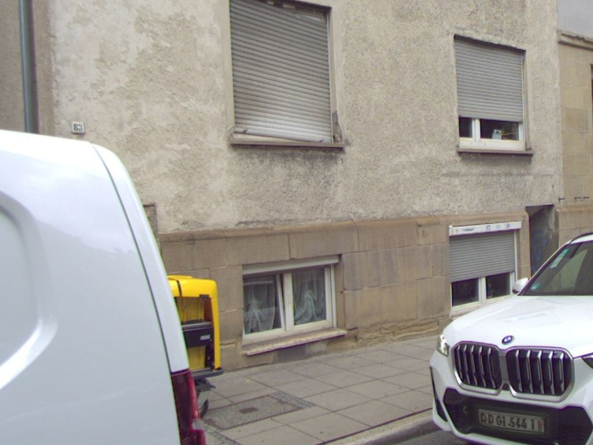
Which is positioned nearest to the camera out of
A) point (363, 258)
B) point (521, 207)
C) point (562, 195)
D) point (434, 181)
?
point (363, 258)

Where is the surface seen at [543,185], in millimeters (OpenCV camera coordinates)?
(4319, -613, 10463)

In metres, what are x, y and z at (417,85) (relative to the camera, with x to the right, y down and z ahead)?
(1.76, -1.86, 8.67)

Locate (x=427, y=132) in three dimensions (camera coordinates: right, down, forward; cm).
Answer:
(193, -124, 880)

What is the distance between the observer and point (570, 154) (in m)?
11.0

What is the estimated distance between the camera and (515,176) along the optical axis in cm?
994

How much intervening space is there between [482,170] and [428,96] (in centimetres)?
155

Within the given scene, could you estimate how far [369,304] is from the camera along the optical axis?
8.00m

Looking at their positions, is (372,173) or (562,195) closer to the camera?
(372,173)

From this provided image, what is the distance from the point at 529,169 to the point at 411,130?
286cm

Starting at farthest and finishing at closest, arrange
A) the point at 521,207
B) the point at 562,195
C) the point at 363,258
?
the point at 562,195, the point at 521,207, the point at 363,258

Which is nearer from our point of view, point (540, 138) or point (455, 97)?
point (455, 97)

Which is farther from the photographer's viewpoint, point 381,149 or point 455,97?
point 455,97

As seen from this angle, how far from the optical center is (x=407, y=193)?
8540 millimetres

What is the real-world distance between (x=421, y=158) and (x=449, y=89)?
3.93ft

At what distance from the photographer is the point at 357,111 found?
26.3 feet

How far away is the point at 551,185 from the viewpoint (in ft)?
34.7

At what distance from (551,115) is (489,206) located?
2414 millimetres

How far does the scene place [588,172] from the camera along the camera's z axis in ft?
37.3

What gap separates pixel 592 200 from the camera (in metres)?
11.4

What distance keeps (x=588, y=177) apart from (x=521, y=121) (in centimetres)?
213

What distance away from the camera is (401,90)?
8.46 metres

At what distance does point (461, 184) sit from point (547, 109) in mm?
2690
